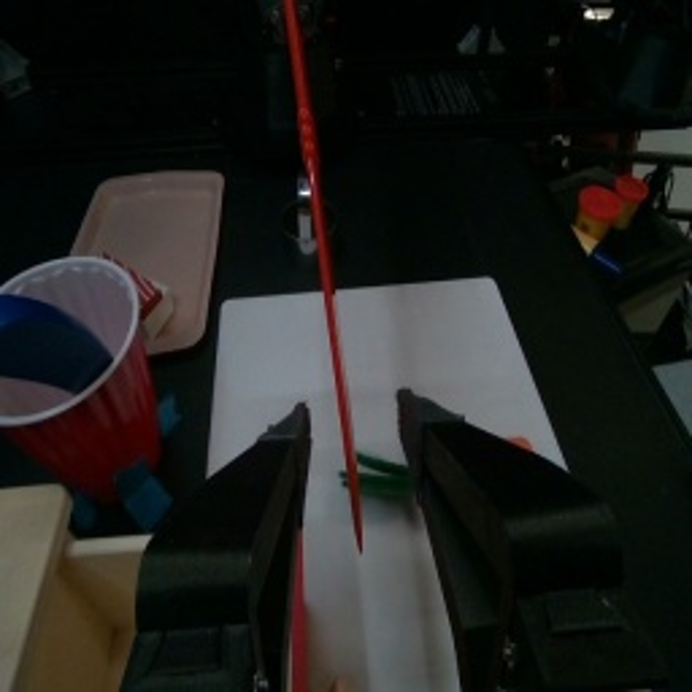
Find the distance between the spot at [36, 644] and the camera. 16.8 cm
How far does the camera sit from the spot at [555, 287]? 42.5 cm
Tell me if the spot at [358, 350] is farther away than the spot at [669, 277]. no
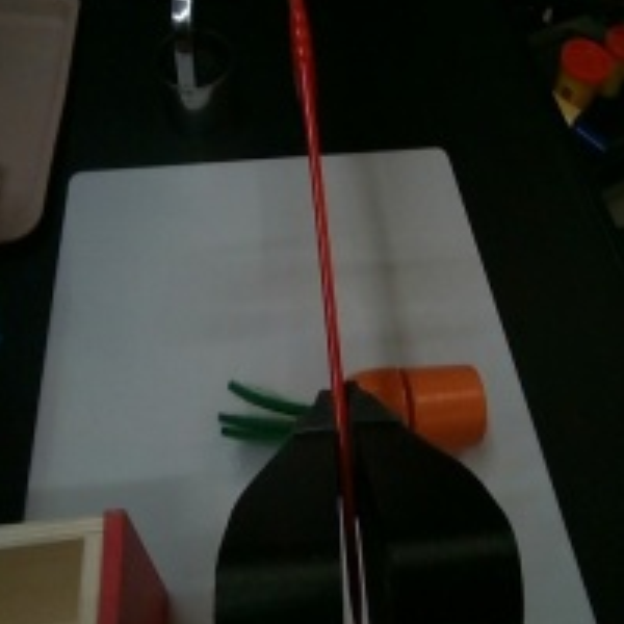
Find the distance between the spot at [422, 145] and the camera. 37.5 cm
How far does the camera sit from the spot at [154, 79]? 39.2 cm
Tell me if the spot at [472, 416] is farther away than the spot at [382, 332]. no
